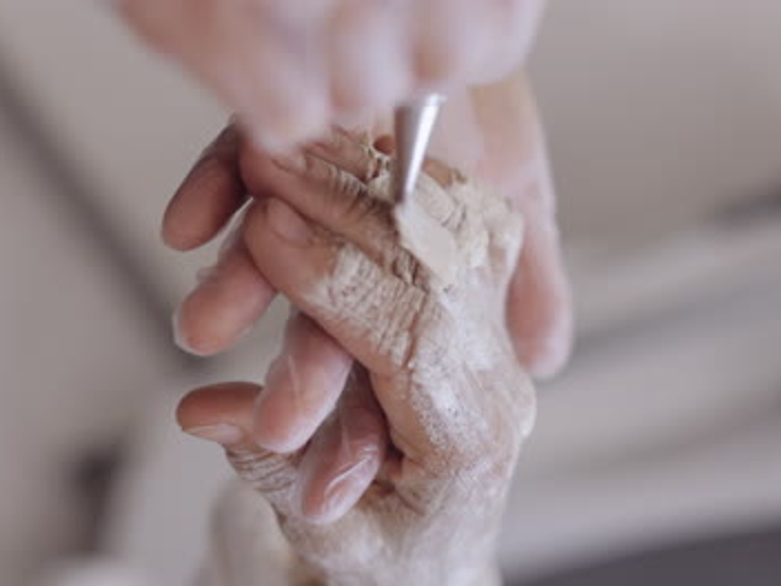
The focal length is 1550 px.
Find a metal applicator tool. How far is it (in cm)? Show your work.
Location: (413, 143)
Opposite edges: (396, 203), (429, 94)
Apparent size = √((429 − 396)² + (203 − 94)²) = 114 px
Actual size ≈ 3.2 cm
Distance from the camera = focal length × actual size ÷ apparent size = 1550 × 3.2 ÷ 114 = 43.5 cm
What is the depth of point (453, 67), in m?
0.391
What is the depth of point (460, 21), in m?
0.389
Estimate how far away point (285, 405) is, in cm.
45.6
